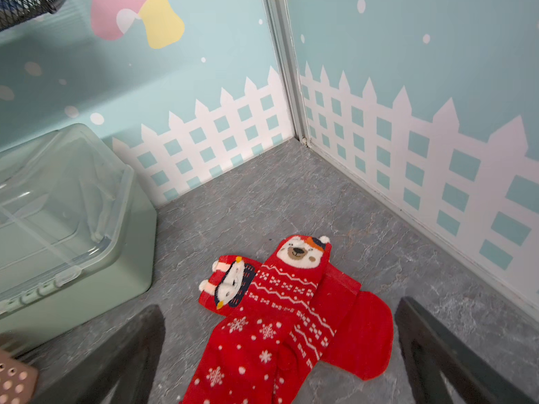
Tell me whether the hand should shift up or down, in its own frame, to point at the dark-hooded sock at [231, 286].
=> For pointing at the dark-hooded sock at [231, 286], the required vertical shift in the tool frame is down.
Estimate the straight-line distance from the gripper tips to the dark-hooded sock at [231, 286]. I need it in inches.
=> Distance from the fingertips to the dark-hooded sock at [231, 286]: 10.2 inches.
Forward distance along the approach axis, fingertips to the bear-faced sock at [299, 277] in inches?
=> Only counting the approach direction, the bear-faced sock at [299, 277] is forward of the fingertip plane by 6.3 inches.
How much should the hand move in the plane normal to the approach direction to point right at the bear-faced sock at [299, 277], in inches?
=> To center the bear-faced sock at [299, 277] on the tool axis, the gripper moves 1.1 inches right and 5.5 inches down.
